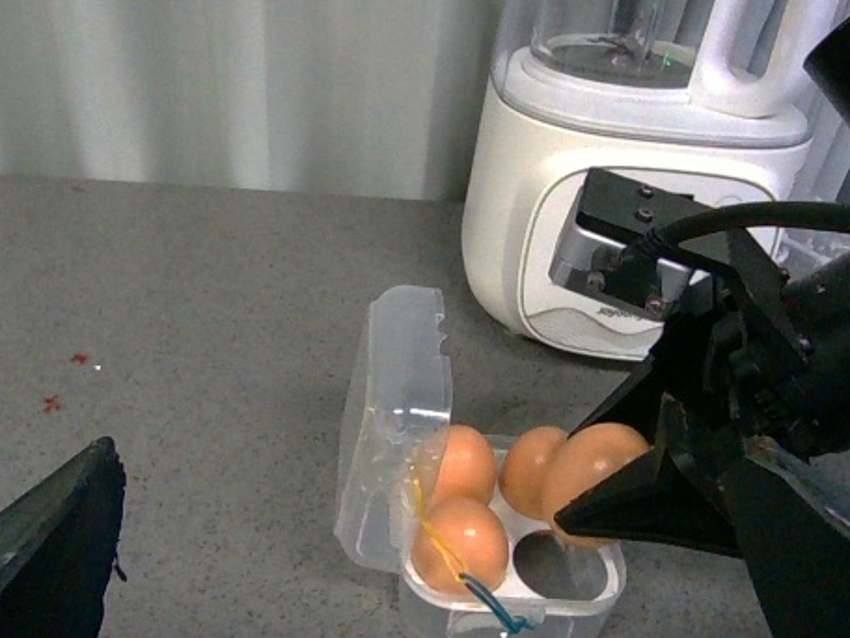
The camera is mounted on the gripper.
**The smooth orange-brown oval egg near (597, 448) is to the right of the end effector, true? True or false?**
True.

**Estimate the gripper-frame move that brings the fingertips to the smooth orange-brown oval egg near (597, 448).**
0.085 m to the right, then 0.125 m down, then 0.149 m forward.

